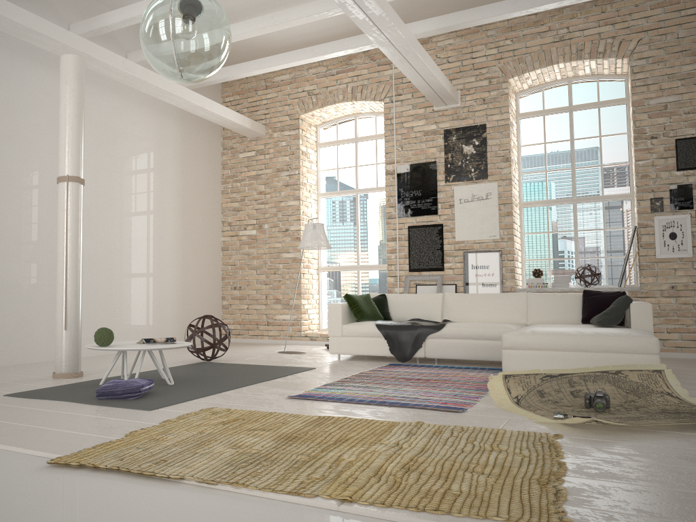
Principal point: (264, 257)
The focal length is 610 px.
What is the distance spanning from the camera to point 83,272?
7845mm

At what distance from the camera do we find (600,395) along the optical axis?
3894 millimetres

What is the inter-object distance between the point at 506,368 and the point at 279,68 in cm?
555

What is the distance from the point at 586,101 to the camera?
27.8ft

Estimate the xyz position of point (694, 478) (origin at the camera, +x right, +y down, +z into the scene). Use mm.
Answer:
(1722, 883, 2428)

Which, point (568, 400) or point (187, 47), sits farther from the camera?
point (568, 400)

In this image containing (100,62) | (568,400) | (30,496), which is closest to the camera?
(30,496)

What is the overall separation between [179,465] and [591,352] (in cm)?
377

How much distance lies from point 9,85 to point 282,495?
6.29 metres

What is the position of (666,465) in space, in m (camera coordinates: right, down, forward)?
(1.73, 0.90, 2.61)

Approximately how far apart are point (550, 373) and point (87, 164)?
19.9 feet

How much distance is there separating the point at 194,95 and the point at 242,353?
12.0 feet

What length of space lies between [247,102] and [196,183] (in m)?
1.73

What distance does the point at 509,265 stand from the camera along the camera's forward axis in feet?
26.9

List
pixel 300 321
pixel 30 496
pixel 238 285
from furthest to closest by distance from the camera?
pixel 238 285 → pixel 300 321 → pixel 30 496

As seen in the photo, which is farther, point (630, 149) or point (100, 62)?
point (630, 149)

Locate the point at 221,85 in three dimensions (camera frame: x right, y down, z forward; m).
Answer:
(-0.76, -3.07, 10.80)

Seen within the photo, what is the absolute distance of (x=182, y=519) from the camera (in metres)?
2.07

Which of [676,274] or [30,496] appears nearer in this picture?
[30,496]

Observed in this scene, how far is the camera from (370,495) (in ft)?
7.30

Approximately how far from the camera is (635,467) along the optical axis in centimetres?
259

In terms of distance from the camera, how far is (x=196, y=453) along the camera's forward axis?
2.85 meters

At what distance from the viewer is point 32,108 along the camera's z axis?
7250mm
